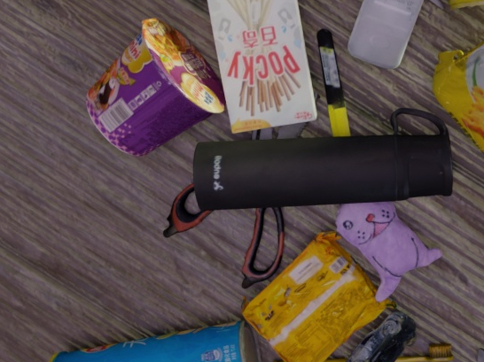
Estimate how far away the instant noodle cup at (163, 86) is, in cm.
78.8
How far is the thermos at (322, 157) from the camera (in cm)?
78.9
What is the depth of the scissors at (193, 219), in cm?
83.3
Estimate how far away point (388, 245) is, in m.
0.79
